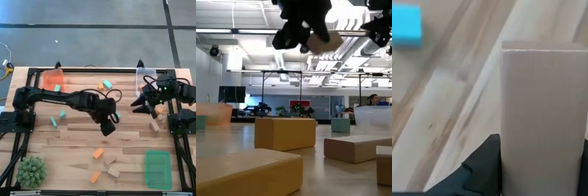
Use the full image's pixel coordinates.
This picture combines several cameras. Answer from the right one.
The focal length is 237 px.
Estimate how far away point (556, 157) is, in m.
0.084
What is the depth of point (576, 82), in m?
0.075
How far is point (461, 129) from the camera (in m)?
0.255
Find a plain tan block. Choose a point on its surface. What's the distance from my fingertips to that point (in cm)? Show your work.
Where the fingertips would meet: pixel (536, 147), depth ≈ 11.0 cm
Plain tan block: pixel (545, 119), depth ≈ 7.9 cm
Ahead = object depth - fingertip depth = 7.9 - 11.0 = -3.1 cm
Right of the fingertips ≈ 0.0 cm
Down from the fingertips ≈ -1.5 cm
Straight-line distance = √(ahead² + right² + down²) = √((-3.1)² + 0.0² + (-1.5)²) = 3.4 cm
